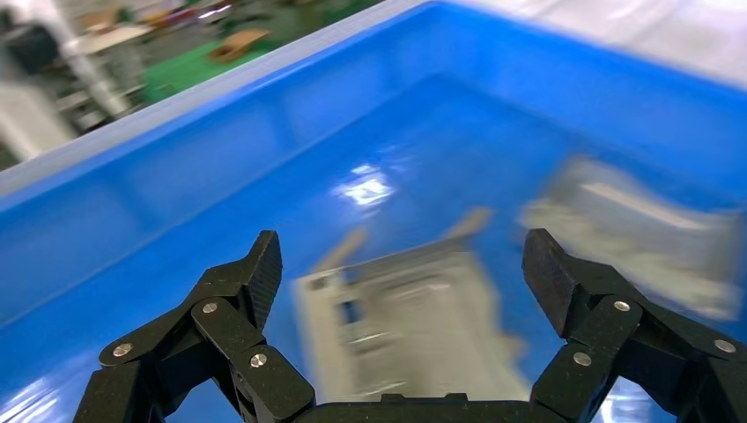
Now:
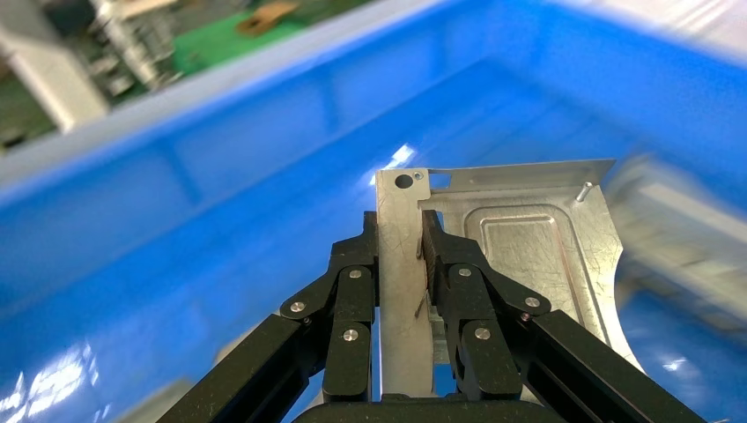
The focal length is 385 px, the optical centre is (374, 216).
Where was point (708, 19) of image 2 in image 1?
[649, 22]
